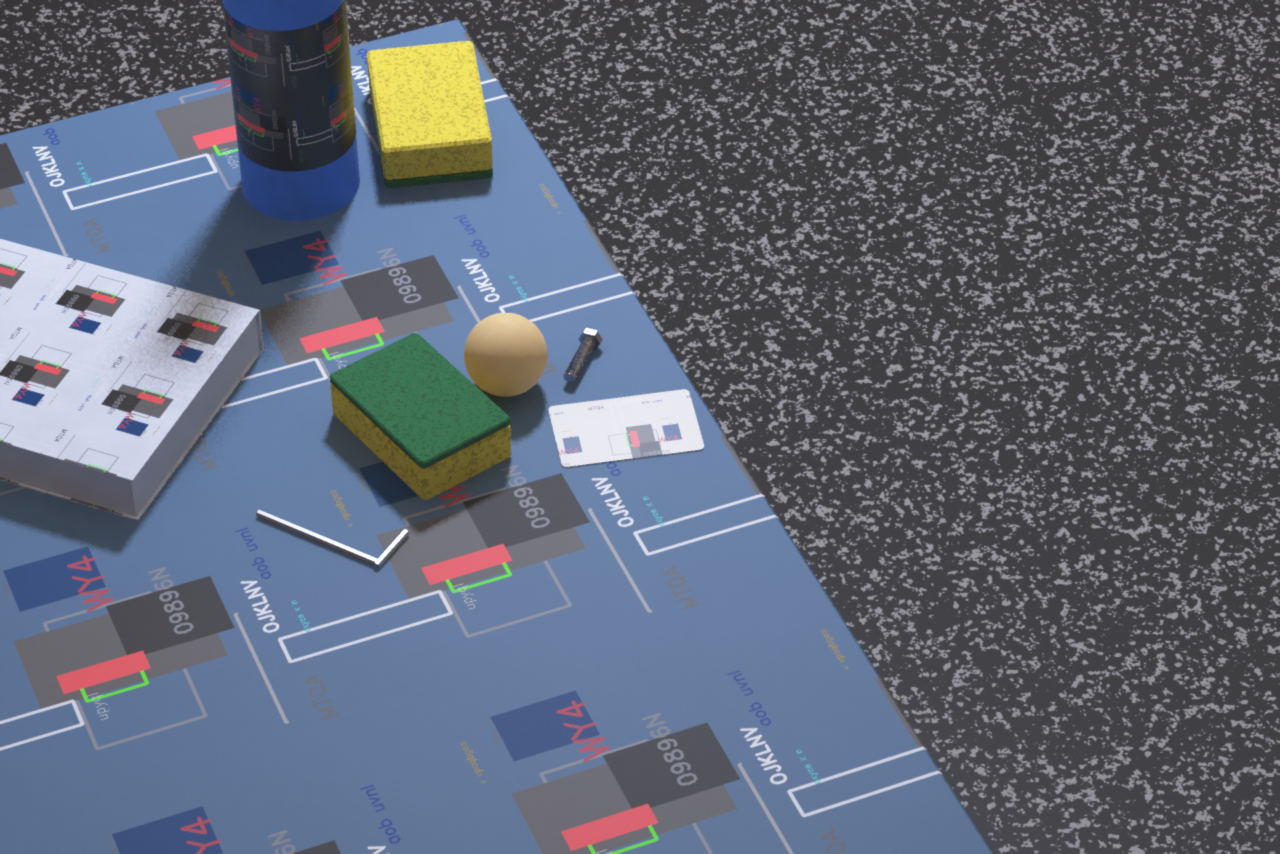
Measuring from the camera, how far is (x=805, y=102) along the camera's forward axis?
3.508 m

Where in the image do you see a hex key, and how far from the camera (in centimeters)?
[333, 543], 216.3 centimeters

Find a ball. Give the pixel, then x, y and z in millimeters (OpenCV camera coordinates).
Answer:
[505,354], at (-80, -43, 2225)

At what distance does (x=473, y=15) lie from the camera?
3.613 metres

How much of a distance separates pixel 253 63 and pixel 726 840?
610mm

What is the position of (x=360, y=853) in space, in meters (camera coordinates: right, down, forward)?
(-0.149, 0.227, 1.995)

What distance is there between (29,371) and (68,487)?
84 millimetres

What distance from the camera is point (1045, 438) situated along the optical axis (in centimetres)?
316.6

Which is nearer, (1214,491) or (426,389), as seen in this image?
(426,389)

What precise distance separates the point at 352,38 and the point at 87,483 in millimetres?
1464

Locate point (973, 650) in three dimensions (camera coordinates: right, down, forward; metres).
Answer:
(0.266, 0.178, 2.986)

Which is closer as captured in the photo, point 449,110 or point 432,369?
point 432,369

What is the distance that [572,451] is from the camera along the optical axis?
2.222 m

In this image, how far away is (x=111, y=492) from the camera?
7.148 ft

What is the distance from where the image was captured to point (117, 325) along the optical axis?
2.261 metres

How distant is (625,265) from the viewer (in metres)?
3.338

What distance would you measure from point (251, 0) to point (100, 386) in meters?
0.254

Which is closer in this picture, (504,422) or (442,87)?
(504,422)

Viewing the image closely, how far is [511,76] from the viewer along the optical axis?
354.2 centimetres
